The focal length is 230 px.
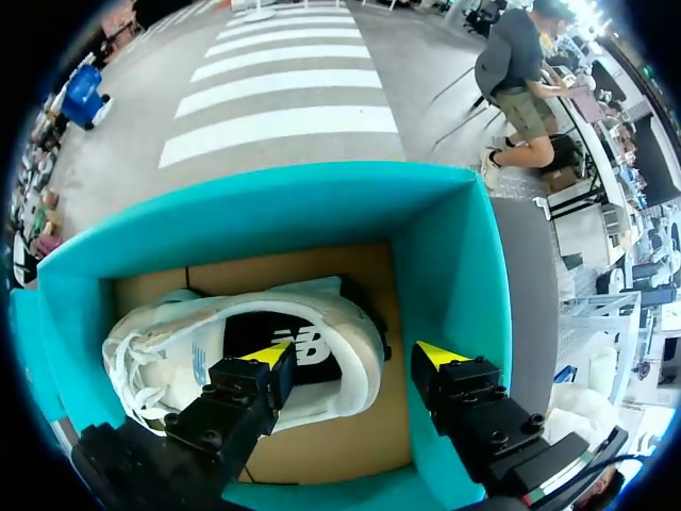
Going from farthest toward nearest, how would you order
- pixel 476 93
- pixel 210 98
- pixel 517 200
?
pixel 476 93 → pixel 210 98 → pixel 517 200

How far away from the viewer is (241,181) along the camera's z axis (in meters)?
0.07

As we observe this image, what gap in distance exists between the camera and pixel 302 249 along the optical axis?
0.20 metres

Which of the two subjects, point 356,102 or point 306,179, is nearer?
point 306,179

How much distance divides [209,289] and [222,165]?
1095 millimetres

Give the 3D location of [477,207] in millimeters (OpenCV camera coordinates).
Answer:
(58, -26, 93)

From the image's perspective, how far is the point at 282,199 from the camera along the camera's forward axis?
0.09 metres

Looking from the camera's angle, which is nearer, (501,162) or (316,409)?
(316,409)

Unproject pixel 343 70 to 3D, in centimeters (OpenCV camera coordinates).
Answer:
(-8.8, -135.2, 115.7)

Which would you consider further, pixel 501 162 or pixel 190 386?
pixel 501 162

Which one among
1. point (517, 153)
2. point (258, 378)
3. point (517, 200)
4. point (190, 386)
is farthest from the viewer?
point (517, 153)

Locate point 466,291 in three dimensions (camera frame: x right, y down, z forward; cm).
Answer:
(6.0, 1.6, 11.0)

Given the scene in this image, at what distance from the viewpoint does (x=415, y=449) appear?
7.31 inches

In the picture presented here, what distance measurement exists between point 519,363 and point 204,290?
0.41m

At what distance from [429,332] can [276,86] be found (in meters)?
1.60

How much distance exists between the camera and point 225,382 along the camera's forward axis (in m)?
0.06

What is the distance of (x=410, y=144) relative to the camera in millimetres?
1158

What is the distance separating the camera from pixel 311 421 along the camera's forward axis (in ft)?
0.34

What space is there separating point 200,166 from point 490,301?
4.453 feet

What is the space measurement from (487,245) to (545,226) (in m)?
0.33

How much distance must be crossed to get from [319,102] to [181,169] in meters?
0.91

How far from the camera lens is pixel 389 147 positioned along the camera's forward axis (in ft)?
3.68

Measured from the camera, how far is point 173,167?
904 mm
